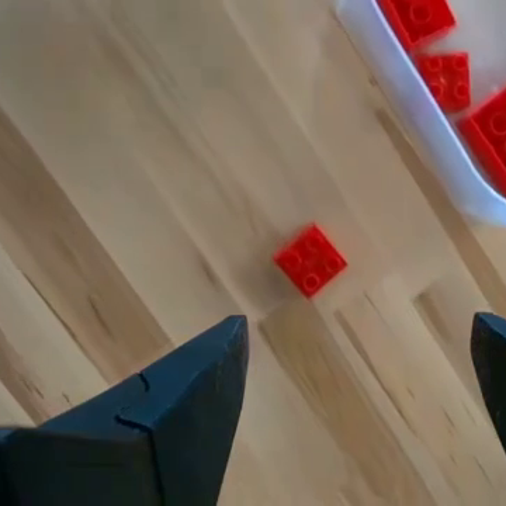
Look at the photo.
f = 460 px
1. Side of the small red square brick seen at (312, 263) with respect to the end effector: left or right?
left
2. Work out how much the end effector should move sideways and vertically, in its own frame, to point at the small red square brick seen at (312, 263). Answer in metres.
left by 0.016, down by 0.042
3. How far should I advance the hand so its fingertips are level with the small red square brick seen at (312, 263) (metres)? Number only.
0.152
